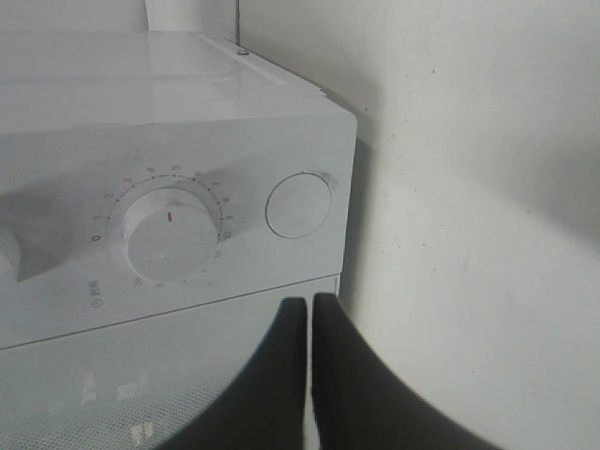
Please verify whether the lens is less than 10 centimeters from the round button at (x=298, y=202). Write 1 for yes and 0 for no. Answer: 0
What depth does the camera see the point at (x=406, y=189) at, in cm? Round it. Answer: 23 centimeters from the camera.
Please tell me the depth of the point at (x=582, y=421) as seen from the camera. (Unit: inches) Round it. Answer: The point at (x=582, y=421) sits about 6 inches away.
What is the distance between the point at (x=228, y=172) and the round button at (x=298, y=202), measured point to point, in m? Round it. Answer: 0.04 meters or so.
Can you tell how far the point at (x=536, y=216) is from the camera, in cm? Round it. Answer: 16 centimeters from the camera.
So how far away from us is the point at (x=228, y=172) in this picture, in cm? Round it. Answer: Approximately 21 centimeters.
